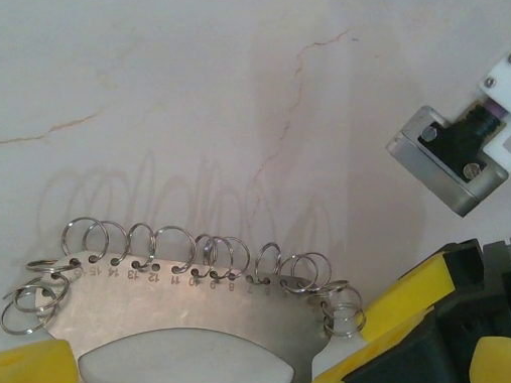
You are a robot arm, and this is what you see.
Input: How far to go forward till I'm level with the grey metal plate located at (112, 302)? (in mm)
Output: 82 mm.
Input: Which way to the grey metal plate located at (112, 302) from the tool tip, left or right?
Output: Left.
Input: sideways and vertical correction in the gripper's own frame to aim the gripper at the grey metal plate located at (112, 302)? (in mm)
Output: Left 76 mm, down 49 mm.
